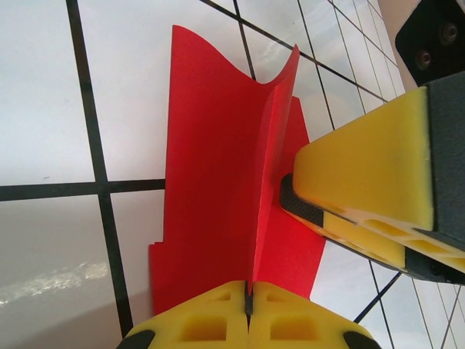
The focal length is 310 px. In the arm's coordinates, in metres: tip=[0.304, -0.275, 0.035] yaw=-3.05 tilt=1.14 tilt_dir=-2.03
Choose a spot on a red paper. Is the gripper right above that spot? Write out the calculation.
Red paper: at (227, 147)
Where the gripper would land: (195, 300)
Gap right in the image ≈ 0.012 m
Gap up in the image ≈ 0.068 m
Image right, in the arm's axes = (cos(yaw), sin(yaw)) = (cos(-3.05), sin(-3.05)) = (-0.996, -0.091)
Image up, in the arm's axes = (-sin(yaw), cos(yaw)) = (0.091, -0.996)
Move = gap right × image right + gap up × image up = 0.012 × (-0.996, -0.091) + 0.068 × (0.091, -0.996) = (-0.006, -0.069) m
Target = tip + move = (0.304, -0.275) + (-0.006, -0.069) = (0.298, -0.344) m
Distance to move = √((-0.006)² + (-0.069)²) = 0.069 m
Lined up (within 0.02 m)? 0.069 ≥ 0.02, so no
